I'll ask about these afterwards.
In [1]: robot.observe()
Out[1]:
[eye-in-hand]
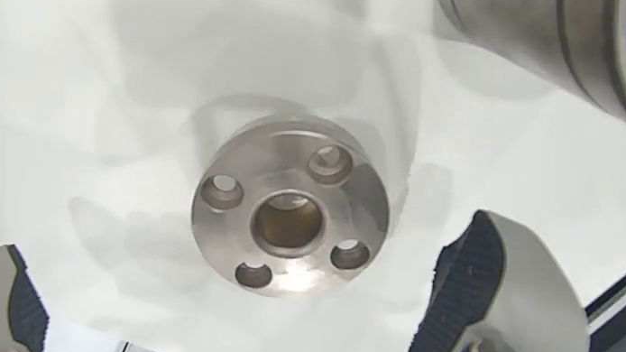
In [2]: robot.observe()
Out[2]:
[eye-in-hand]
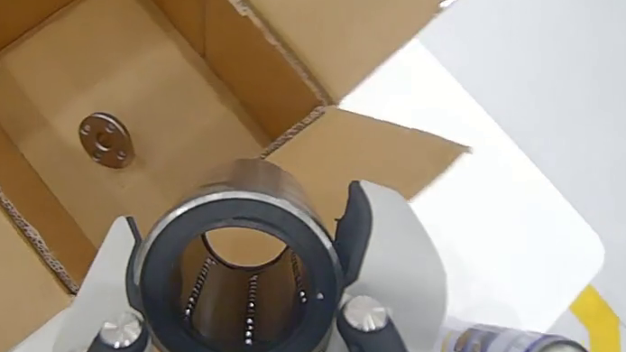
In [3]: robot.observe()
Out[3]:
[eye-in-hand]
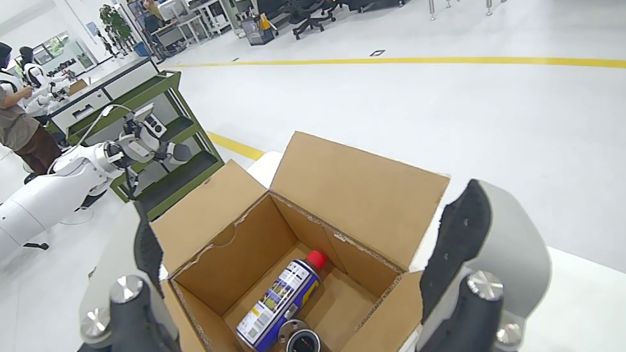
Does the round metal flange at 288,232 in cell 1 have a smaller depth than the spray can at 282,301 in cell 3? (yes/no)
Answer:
yes
